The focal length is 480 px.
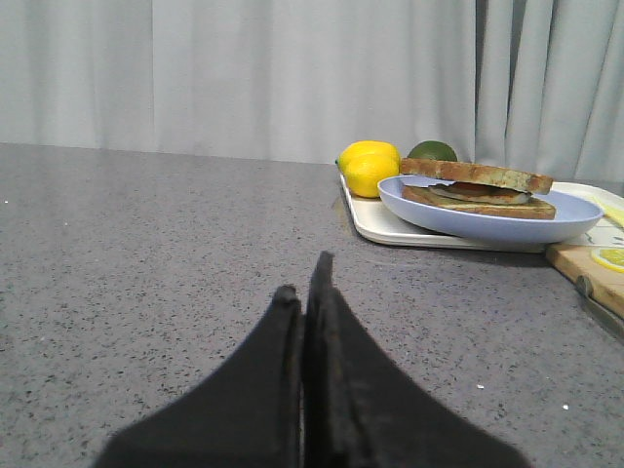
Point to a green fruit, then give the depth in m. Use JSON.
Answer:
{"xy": [433, 150], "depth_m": 0.636}

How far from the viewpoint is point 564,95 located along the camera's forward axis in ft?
2.538

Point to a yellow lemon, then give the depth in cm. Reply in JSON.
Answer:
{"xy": [369, 169], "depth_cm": 57.8}

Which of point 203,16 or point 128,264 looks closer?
point 128,264

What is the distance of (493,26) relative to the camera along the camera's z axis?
0.728 m

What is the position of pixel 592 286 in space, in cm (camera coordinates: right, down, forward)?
(21.8, 5.8, 37.6)

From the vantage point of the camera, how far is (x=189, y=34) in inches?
28.09

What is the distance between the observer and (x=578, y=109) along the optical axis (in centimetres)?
78.2

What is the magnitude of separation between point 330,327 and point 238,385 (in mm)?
27

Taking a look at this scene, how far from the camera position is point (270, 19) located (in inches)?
28.15

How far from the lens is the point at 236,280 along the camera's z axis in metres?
0.370

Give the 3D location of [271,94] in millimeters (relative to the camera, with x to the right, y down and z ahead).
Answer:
(-65, -185, 750)

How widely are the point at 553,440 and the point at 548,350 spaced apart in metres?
0.084

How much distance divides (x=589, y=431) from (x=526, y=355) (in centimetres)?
6.3

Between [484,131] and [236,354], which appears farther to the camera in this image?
[484,131]

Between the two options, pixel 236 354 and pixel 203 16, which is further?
pixel 203 16

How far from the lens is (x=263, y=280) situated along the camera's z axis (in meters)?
0.373

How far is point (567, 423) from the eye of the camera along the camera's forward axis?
0.803 ft

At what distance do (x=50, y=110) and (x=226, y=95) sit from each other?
27.2cm
